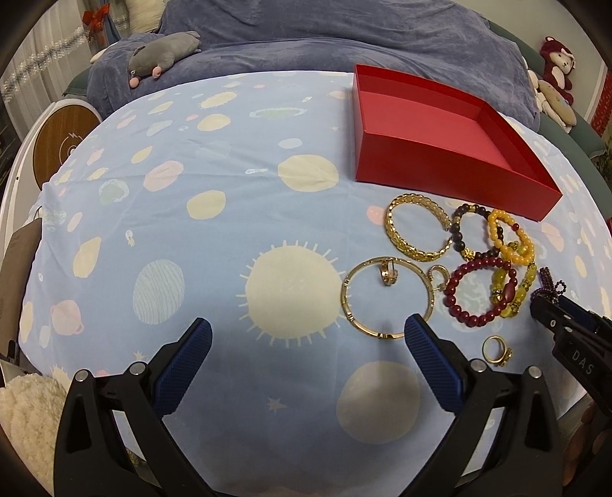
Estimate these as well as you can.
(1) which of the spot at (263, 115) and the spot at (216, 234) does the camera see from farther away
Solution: the spot at (263, 115)
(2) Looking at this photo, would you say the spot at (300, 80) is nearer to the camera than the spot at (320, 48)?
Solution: yes
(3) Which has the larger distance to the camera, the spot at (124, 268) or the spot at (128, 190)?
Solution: the spot at (128, 190)
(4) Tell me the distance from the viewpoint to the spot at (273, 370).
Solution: 0.12 m
